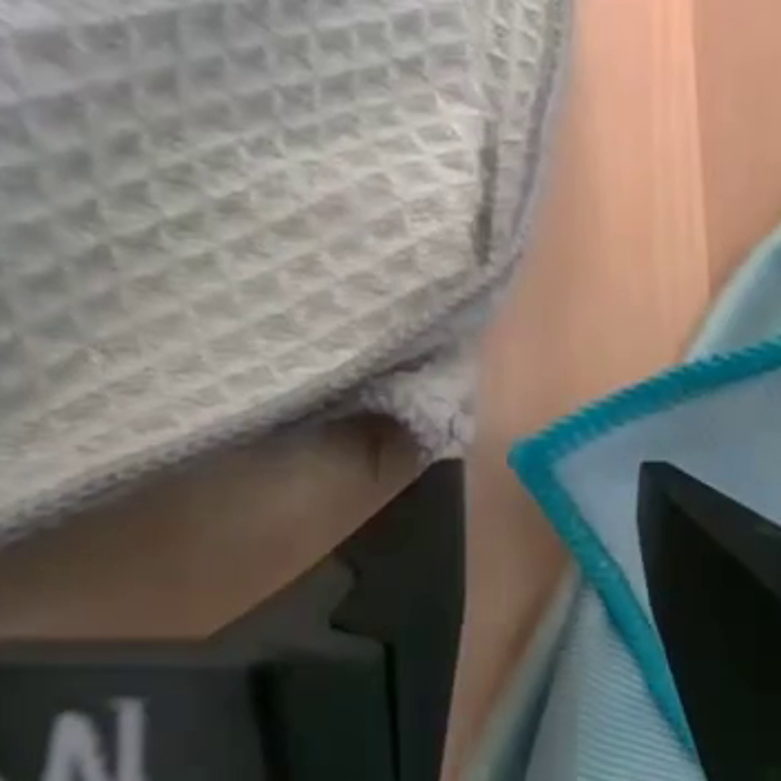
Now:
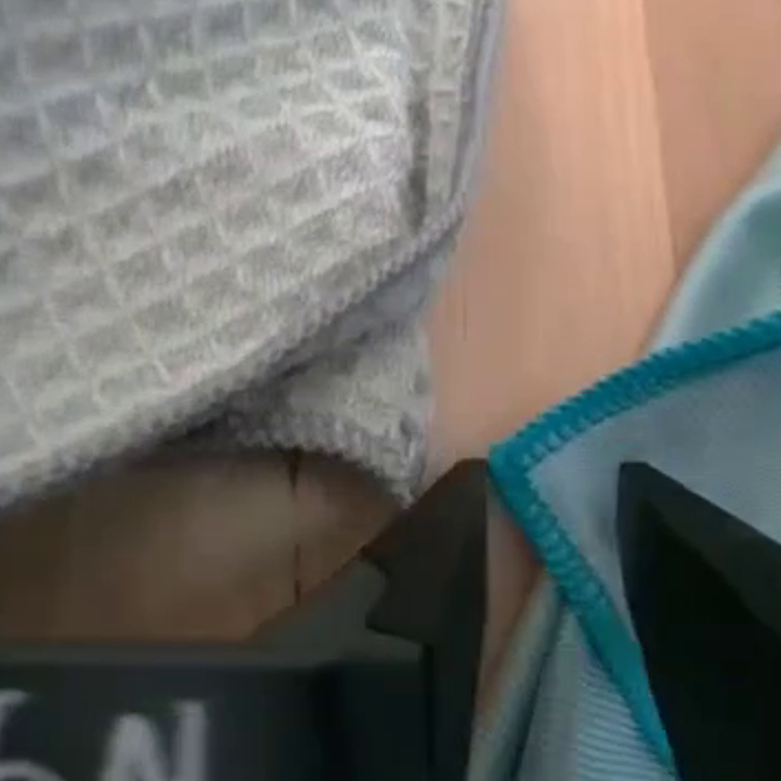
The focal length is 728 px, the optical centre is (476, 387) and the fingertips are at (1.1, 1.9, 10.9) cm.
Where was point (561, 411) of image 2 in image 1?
[588, 414]
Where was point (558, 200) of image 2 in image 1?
[605, 232]
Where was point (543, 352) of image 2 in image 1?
[583, 362]
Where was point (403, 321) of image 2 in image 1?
[469, 337]
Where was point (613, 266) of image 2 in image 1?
[653, 289]
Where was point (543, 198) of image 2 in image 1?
[591, 230]
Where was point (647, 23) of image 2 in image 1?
[696, 71]
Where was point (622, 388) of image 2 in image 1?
[649, 395]
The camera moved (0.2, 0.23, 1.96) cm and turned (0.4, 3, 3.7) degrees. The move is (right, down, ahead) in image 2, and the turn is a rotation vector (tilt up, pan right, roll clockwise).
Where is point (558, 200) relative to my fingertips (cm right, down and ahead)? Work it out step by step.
Same point in image 1: (605, 232)
Lens distortion: small
Without the rotation = (605, 232) rotated by (-0.4, -3, -3.7) degrees = (556, 232)
Disparity in y = 232 - 200 = 32 px
Pixels from centre = 232 - 387 = -155 px
Depth = (focal length * move down - pixels from centre * move ahead) / disparity = (728 * 0.23 - (-155) * 1.96) / 32 = (167.44 - (-303.8)) / 32 = 471.24 / 32 = 14.7 cm
Right of the camera = (x - centre x) * depth / focal length = (558 - 476) * 14.7 / 728 = 1.7 cm
Down from the camera = (y - centre y) * depth / focal length = (200 - 387) * 14.7 / 728 = -3.8 cm
Offset = (right, down, depth) - fingertips = (1.7, -3.8, 14.7) - (1.1, 1.9, 10.9) = (0.6, -5.7, 3.8) cm
Is that point where the fingertips would close? no
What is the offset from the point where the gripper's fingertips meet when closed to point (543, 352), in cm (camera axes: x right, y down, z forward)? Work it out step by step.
Same point in image 1: (583, 362)
Lens distortion: small, but there's too little parallax to triangulate reliably
Depth: about 13.0 cm
Right of the camera = (x - centre x) * depth / focal length = (543 - 476) * 13.0 / 728 = 1.2 cm
Down from the camera = (y - centre y) * depth / focal length = (352 - 387) * 13.0 / 728 = -0.6 cm
Offset = (right, down, depth) - fingertips = (1.2, -0.6, 13.0) - (1.1, 1.9, 10.9) = (0.1, -2.5, 2.1) cm
Is that point where the fingertips would close? no
